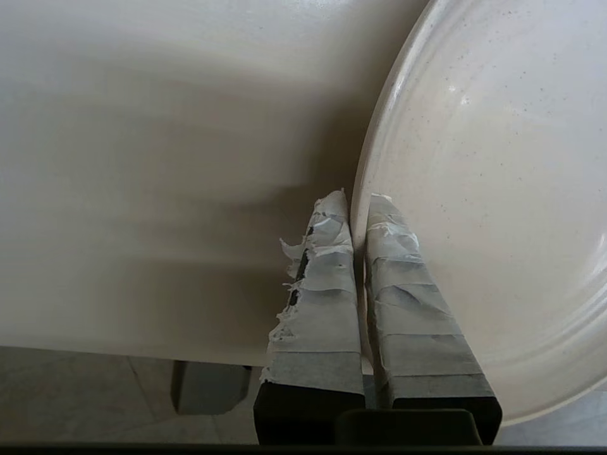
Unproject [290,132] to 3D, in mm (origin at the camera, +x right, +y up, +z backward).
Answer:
(-5, 35, -153)

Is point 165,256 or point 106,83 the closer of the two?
point 106,83

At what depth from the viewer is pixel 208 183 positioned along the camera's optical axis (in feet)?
0.511

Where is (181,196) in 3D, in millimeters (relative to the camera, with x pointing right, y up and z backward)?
(-46, 11, -156)

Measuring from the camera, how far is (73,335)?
0.169 meters

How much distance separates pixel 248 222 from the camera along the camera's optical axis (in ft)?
0.544

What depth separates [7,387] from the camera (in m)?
1.239

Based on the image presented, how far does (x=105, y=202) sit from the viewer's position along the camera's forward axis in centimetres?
15.0

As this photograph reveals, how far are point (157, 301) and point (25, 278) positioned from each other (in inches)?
1.86

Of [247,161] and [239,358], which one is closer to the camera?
[247,161]

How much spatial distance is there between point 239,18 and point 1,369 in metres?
1.457

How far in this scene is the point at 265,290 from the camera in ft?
0.588

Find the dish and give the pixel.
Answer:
(534,189)

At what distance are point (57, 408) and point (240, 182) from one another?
1.487m

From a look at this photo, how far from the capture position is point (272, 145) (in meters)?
0.154

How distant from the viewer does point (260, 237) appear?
0.556 feet

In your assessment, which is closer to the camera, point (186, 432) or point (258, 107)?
point (258, 107)

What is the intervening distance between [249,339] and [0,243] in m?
0.100
